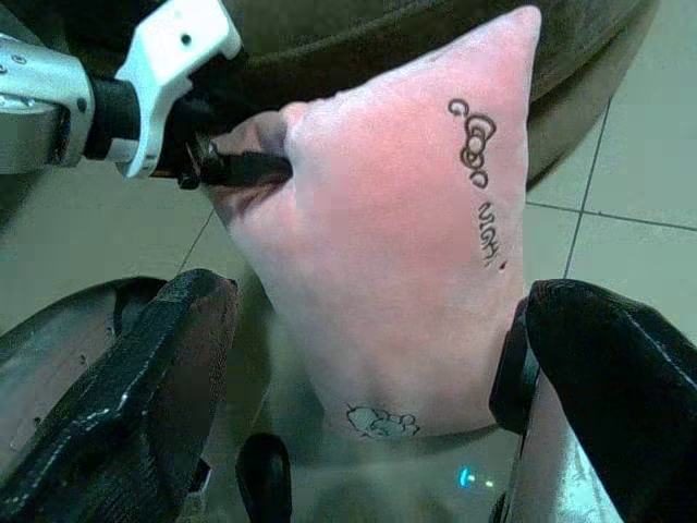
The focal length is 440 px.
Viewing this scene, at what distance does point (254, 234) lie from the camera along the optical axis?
0.286 m

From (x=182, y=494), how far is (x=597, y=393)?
7.4 centimetres

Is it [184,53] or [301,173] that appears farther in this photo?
[301,173]

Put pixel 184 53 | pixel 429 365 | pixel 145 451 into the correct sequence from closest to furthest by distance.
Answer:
1. pixel 145 451
2. pixel 184 53
3. pixel 429 365

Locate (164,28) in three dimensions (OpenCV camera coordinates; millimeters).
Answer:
(-93, -116, 223)

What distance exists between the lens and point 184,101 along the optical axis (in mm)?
253

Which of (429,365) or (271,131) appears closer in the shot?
(271,131)

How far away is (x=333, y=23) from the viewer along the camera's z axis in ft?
0.927

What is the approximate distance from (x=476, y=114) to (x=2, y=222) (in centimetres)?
103.8

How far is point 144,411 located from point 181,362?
1.1 cm

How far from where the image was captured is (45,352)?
0.865 ft

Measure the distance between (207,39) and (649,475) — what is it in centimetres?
24.3

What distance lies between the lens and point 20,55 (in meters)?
0.201

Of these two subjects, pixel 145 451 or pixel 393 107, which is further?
pixel 393 107

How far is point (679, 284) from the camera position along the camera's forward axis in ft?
1.546

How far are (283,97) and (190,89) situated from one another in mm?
97

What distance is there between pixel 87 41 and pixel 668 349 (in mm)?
418

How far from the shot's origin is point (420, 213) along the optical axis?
272 mm

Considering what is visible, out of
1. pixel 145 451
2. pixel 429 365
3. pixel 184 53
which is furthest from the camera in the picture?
pixel 429 365

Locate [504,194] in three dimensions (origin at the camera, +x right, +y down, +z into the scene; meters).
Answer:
(0.104, -0.041, 0.291)

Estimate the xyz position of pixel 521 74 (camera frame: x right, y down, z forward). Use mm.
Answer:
(110, -116, 280)

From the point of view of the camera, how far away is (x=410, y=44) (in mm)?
303

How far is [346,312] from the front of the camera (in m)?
0.314
